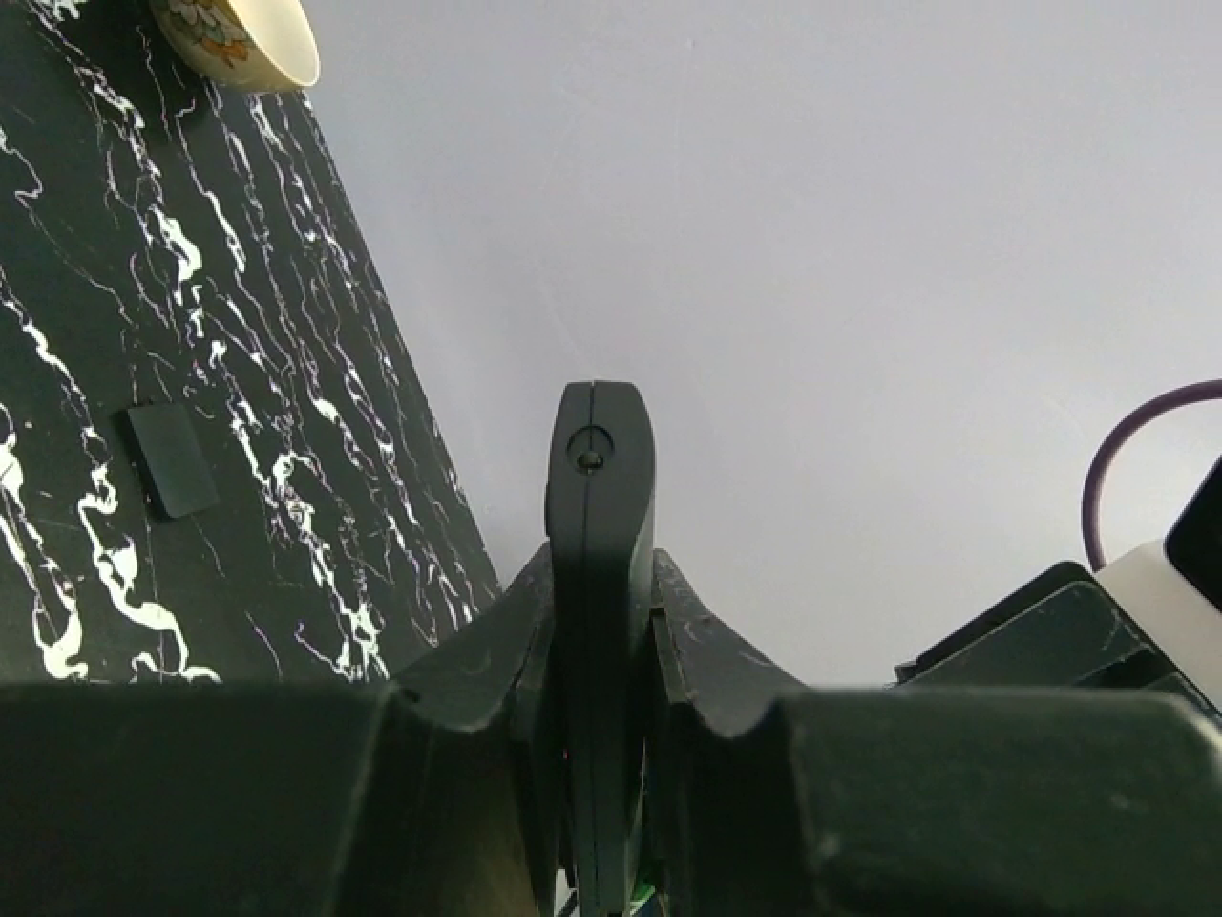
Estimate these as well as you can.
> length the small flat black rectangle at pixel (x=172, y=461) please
Around 5.6 centimeters
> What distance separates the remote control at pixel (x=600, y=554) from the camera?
Around 8.7 centimeters
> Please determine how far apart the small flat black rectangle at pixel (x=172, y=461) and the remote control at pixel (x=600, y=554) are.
Around 35.4 centimeters
